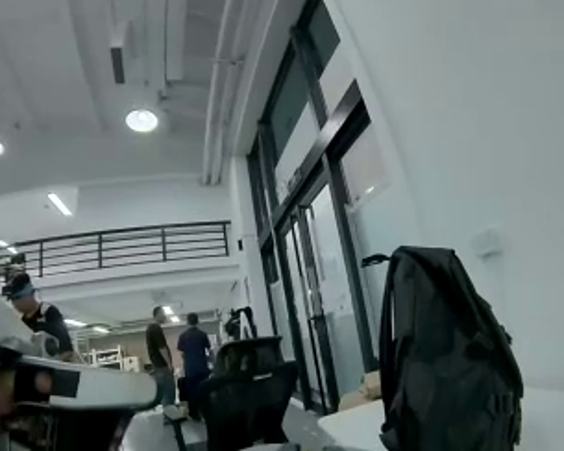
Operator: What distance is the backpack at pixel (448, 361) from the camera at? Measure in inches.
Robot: 13.8
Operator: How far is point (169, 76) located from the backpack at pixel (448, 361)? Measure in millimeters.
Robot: 5589
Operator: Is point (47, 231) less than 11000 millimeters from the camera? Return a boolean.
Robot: true
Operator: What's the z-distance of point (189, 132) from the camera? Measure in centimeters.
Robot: 598.4
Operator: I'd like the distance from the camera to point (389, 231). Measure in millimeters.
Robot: 2032
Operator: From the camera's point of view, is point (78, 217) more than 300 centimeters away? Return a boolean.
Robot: true
